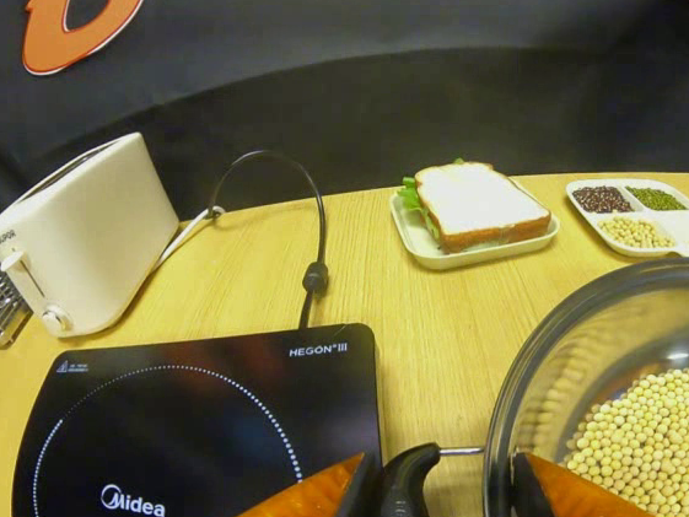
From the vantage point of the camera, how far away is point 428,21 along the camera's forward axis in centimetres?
41.8

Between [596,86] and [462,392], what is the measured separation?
0.51m

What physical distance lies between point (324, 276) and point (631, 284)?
0.22 m

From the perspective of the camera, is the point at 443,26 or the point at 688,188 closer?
the point at 688,188

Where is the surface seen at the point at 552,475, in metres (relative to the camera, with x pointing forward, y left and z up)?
(0.097, -0.064, -0.082)

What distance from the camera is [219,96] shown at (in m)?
0.48

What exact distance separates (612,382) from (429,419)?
101mm

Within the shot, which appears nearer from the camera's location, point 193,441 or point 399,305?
point 193,441

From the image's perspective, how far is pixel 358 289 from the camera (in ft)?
1.00

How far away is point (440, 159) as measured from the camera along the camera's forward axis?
52.2 centimetres

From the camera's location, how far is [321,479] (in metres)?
0.12

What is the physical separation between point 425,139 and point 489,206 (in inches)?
9.34

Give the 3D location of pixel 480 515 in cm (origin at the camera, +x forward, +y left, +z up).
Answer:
(13.6, -5.4, -13.3)

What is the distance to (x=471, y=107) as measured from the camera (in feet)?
1.57

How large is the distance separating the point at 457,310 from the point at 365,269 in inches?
3.74

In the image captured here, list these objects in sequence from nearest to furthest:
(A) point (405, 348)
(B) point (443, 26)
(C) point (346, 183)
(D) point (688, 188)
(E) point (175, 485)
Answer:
(E) point (175, 485) → (A) point (405, 348) → (D) point (688, 188) → (B) point (443, 26) → (C) point (346, 183)

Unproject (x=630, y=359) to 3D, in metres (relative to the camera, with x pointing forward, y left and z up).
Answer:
(0.159, -0.148, -0.059)

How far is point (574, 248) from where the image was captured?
28.6cm

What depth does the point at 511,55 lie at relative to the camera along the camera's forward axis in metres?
0.43

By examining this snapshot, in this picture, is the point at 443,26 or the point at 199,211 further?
the point at 199,211

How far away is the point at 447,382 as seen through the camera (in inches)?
8.14

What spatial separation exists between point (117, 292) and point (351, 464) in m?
0.31

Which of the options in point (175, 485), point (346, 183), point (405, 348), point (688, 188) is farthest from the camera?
point (346, 183)
